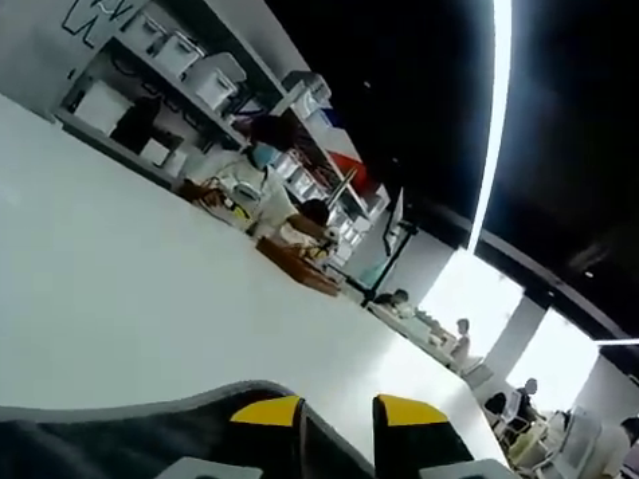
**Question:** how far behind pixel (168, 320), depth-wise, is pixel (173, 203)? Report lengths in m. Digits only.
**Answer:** 0.54

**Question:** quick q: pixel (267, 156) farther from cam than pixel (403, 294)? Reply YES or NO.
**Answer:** NO

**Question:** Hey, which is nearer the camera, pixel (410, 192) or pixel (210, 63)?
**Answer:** pixel (210, 63)

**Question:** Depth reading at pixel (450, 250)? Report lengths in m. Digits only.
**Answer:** 5.56

